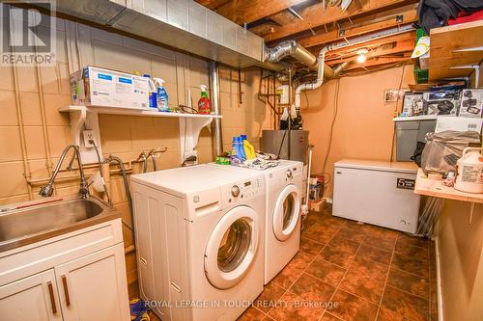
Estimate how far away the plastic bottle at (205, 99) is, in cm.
198.5
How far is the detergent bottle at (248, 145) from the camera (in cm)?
194.7
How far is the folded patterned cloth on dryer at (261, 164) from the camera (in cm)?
177.5
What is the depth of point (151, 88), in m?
1.530
